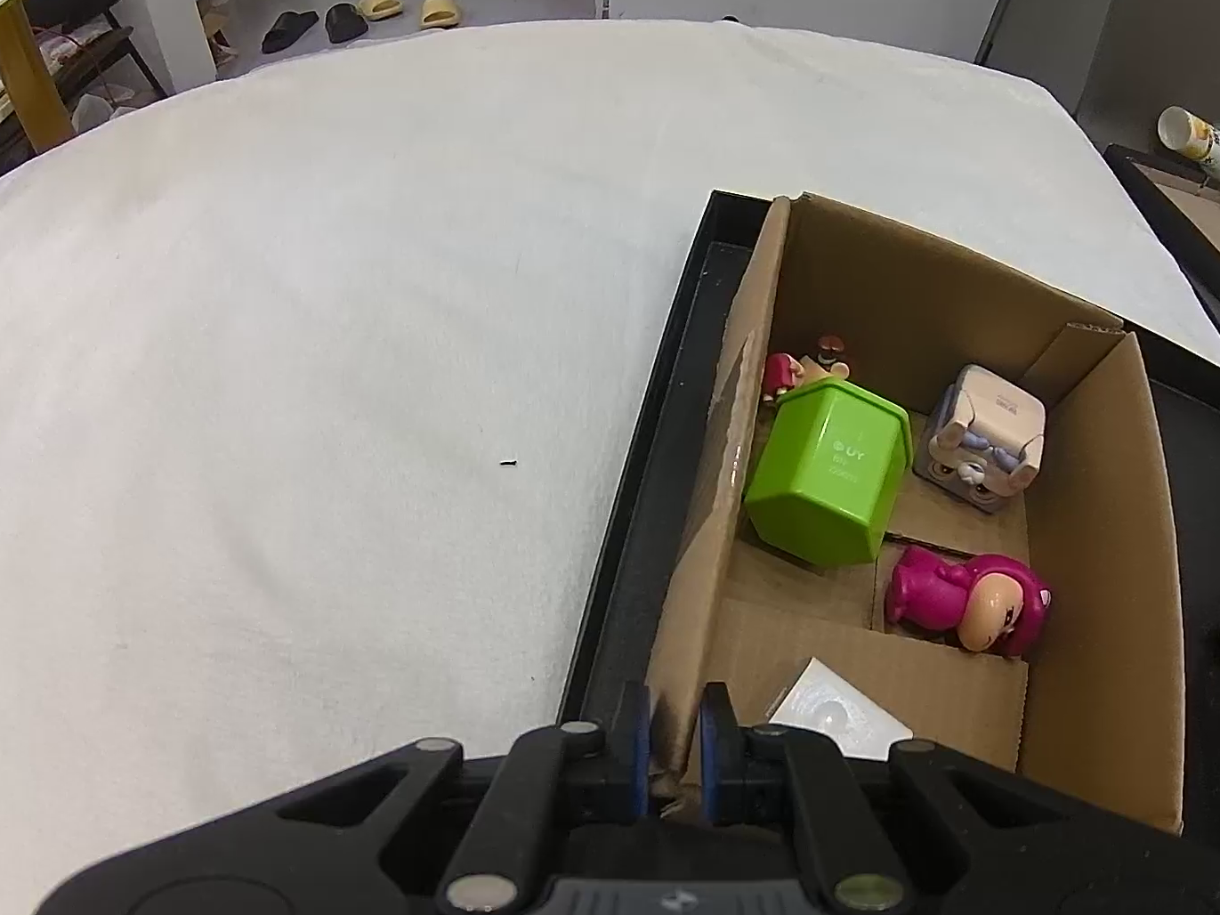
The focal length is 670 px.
I'm curious how wide the lime-green plastic bin is. Answer in a sentence.

To grasp the lime-green plastic bin, the gripper must open about 0.049 m.

Quick one: the open brown cardboard box or the white cloth-covered table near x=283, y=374, which is farther out from the camera? Answer in a sentence.

As for the white cloth-covered table and the open brown cardboard box, the farther away is the white cloth-covered table.

Say the depth of the lime-green plastic bin. Answer in a sentence.

Measured from the camera, the lime-green plastic bin is 0.213 m away.

Determine the distance from the white cloth-covered table to the open brown cardboard box near x=1103, y=570. Answer in a sentence.

The estimated distance from the open brown cardboard box to the white cloth-covered table is 0.371 m.

